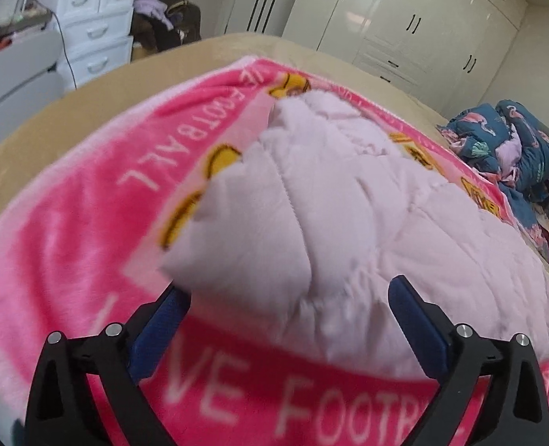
Determine the distance from pixel [145, 194] to pixel [422, 296]. I need it in centimetres. Round it. -> 25 centimetres
Estimate the camera's range to pixel [307, 400]. I need it in centimetres. Round it. -> 15 centimetres
Estimate the camera's range to pixel [422, 296]. I need it in centimetres. Round it. -> 13 centimetres
Need depth of pixel [292, 48] from the camera. I need it in centimetres. Round it. -> 106 centimetres
What's farther from the viewpoint: pixel [145, 194] or pixel [411, 70]? -> Pixel [411, 70]
For this image, determine the depth of pixel [281, 222]. I need it in centimetres. Round it. -> 11 centimetres
Looking at this photo, what's the depth of pixel [102, 211] (centimetres)? Round it. -> 19 centimetres
